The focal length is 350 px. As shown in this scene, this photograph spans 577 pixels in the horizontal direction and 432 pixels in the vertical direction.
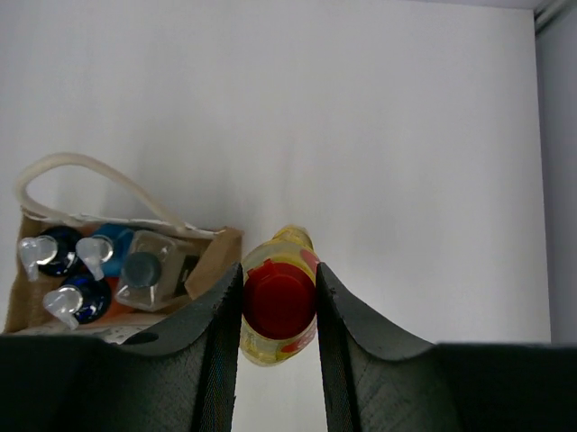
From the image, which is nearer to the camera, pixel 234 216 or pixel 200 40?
pixel 234 216

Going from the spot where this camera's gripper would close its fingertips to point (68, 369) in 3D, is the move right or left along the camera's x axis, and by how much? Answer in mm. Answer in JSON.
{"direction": "left", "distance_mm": 18}

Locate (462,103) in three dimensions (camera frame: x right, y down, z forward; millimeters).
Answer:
(276, -183, 555)

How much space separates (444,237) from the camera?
524 millimetres

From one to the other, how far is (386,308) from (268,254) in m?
0.404

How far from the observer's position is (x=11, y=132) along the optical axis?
52.2 centimetres

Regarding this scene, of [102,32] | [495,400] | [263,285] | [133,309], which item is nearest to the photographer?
[495,400]

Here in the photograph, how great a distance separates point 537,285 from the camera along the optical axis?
519 millimetres

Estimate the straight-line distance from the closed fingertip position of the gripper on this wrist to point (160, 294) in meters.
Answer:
0.235

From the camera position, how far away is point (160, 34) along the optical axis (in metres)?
0.555

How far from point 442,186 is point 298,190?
21.8 centimetres

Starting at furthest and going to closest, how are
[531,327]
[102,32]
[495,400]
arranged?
[102,32], [531,327], [495,400]

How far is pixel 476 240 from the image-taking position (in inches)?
20.66

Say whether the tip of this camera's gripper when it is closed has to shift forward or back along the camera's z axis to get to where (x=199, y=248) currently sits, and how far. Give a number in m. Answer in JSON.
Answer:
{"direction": "forward", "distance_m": 0.250}

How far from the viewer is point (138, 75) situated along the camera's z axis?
543 mm

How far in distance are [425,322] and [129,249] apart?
1.334 ft

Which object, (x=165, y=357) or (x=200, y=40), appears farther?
(x=200, y=40)

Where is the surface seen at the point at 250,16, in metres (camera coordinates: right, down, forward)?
(-0.062, -0.327, 0.565)

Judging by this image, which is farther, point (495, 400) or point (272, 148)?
point (272, 148)

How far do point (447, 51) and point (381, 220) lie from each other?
0.302m

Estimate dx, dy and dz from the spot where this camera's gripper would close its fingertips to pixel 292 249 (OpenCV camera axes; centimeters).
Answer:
(0.5, -0.7, 0.5)

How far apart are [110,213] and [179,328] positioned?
19.31 inches

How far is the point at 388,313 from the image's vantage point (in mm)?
506

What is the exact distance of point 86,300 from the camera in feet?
1.156

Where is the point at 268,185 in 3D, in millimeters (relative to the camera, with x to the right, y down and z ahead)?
(-30, -49, 525)

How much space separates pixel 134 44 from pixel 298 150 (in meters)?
0.310

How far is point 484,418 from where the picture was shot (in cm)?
3.1
